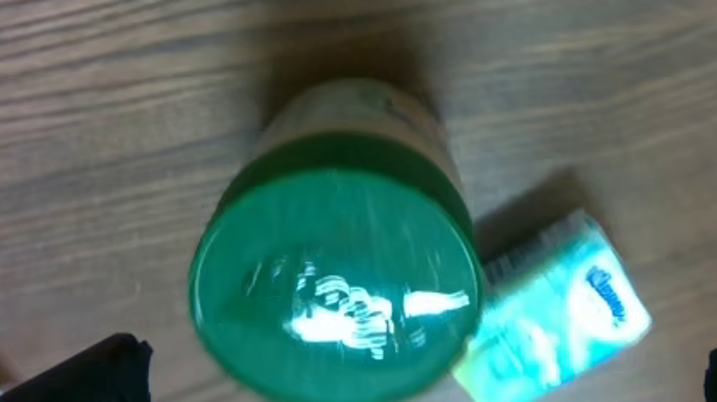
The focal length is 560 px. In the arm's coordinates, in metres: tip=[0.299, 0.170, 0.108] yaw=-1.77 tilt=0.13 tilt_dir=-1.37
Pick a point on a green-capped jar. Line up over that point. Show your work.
Green-capped jar: pixel (334, 279)
Where the gripper would land: (425, 273)
Offset right in the image ≈ -0.020 m
Offset up in the image ≈ 0.000 m
Image right, in the arm's axes = (cos(yaw), sin(yaw)) = (cos(-1.77), sin(-1.77)) = (-0.198, -0.980)
Image up, in the arm's axes = (-sin(yaw), cos(yaw)) = (0.980, -0.198)
Move = offset right × image right + offset up × image up = -0.020 × (-0.198, -0.980) + 0.000 × (0.980, -0.198) = (0.004, 0.020) m
New position = tip + move = (0.299, 0.170) + (0.004, 0.020) = (0.303, 0.190) m
Distance to move = √(0.004² + 0.020²) = 0.02040 m
Already lined up (within 0.02 m)? 0.02040 ≥ 0.02, so no
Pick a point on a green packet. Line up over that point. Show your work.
Green packet: pixel (567, 317)
Where the gripper would land: (425, 273)
Offset right in the image ≈ 0.054 m
Offset up in the image ≈ -0.057 m
Image right, in the arm's axes = (cos(yaw), sin(yaw)) = (cos(-1.77), sin(-1.77)) = (-0.198, -0.980)
Image up, in the arm's axes = (-sin(yaw), cos(yaw)) = (0.980, -0.198)
Move = offset right × image right + offset up × image up = 0.054 × (-0.198, -0.980) + (-0.057) × (0.980, -0.198) = (-0.067, -0.042) m
New position = tip + move = (0.299, 0.170) + (-0.067, -0.042) = (0.232, 0.128) m
Distance to move = √((-0.067)² + (-0.042)²) = 0.079 m
Already lined up (within 0.02 m)? 0.079 ≥ 0.02, so no
